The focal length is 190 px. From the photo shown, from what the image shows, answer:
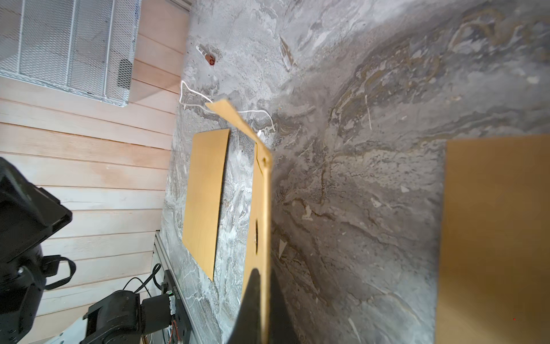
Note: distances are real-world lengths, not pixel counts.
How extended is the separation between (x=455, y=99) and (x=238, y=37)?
317 millimetres

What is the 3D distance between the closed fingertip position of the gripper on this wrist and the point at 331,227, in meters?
0.086

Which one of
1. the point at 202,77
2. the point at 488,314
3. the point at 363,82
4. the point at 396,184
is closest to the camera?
the point at 488,314

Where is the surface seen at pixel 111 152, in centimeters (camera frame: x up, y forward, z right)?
(4.9, 57.6, -45.7)

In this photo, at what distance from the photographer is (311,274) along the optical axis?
0.172 meters

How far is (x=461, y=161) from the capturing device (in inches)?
4.03

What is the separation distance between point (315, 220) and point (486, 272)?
0.101m

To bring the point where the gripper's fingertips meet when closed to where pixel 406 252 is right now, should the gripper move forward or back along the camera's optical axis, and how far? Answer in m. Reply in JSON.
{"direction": "forward", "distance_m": 0.024}

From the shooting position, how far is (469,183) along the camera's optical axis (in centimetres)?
9.9

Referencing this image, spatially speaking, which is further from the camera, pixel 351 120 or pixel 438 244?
pixel 351 120

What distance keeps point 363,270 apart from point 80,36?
0.712m

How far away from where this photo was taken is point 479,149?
0.098m

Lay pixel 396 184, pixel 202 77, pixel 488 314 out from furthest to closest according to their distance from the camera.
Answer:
pixel 202 77, pixel 396 184, pixel 488 314

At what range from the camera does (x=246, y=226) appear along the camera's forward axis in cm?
26.1

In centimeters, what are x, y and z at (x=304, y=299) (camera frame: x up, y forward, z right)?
(-11.0, 17.5, 3.7)

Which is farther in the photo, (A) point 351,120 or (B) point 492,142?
(A) point 351,120

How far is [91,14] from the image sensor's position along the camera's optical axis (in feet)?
1.541

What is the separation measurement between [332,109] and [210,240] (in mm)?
278

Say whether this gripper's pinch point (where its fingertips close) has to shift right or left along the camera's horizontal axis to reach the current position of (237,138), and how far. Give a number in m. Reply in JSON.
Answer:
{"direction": "left", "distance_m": 0.041}

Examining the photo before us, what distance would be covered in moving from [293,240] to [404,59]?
0.164 m

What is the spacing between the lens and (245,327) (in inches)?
2.43

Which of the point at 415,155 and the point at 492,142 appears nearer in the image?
the point at 492,142

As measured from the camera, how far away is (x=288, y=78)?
0.724 ft

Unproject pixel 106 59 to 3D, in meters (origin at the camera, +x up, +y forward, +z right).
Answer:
(0.264, 0.492, -0.403)

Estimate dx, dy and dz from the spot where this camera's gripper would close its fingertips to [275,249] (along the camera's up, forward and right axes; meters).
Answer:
(-0.031, 0.116, 0.012)

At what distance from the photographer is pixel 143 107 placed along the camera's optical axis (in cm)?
60.3

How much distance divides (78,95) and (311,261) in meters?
0.693
